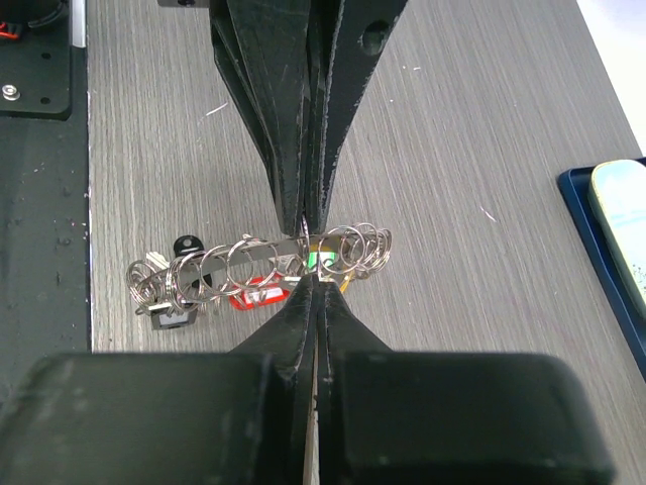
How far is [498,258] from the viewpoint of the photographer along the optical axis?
405 mm

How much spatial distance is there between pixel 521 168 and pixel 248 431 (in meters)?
0.499

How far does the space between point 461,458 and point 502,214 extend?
43.9 centimetres

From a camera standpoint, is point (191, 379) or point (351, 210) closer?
point (191, 379)

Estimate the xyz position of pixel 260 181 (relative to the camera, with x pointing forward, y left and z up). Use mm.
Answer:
(338, 54, 52)

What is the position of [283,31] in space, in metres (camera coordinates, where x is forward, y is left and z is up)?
(0.099, 0.010, 0.053)

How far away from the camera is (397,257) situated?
14.27 inches

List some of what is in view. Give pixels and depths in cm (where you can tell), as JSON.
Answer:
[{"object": "keyring", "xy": [264, 250]}, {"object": "red-headed key", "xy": [257, 295]}, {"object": "black-headed key", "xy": [184, 246], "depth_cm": 29.3}]

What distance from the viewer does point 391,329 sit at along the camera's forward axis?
13.32 inches

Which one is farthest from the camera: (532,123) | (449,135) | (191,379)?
(532,123)

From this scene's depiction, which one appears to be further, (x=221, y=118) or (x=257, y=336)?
(x=221, y=118)

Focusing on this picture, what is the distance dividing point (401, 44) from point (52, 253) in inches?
15.97

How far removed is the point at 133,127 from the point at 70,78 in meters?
0.059

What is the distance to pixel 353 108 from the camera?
120mm

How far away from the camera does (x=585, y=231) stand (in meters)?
0.453

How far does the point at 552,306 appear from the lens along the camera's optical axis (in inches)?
16.20

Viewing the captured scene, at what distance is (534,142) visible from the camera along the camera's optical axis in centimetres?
48.3

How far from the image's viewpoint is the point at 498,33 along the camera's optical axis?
0.527 m
